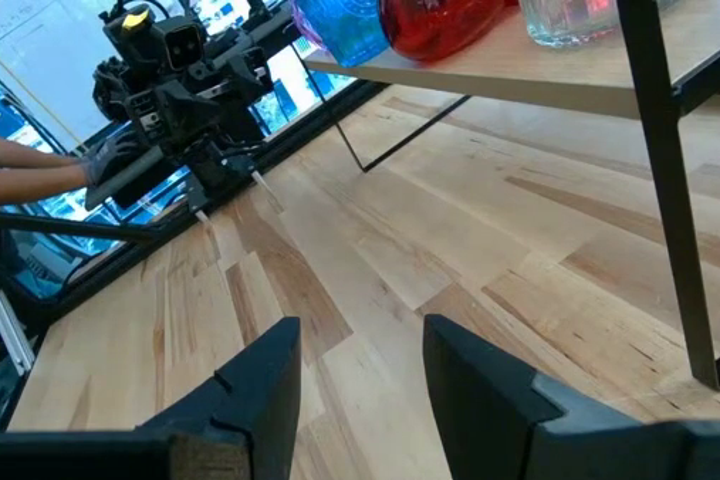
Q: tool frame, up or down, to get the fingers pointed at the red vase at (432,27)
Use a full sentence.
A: To aim directly at the red vase at (432,27), the end effector must shift, in its own frame, up.
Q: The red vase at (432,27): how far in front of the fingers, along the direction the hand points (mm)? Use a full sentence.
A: To be level with the red vase at (432,27), the gripper must still advance 171 mm.
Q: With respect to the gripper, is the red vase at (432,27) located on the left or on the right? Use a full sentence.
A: To center on the red vase at (432,27), the arm must translate right.
